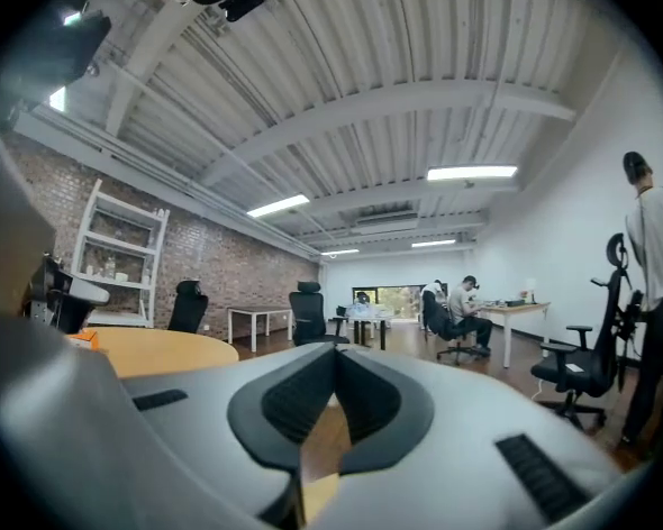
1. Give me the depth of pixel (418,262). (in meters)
4.57 metres
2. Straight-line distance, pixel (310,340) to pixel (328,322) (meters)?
3.73 metres
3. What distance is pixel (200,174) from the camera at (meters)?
2.04 metres
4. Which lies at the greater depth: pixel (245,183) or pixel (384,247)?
Pixel (384,247)
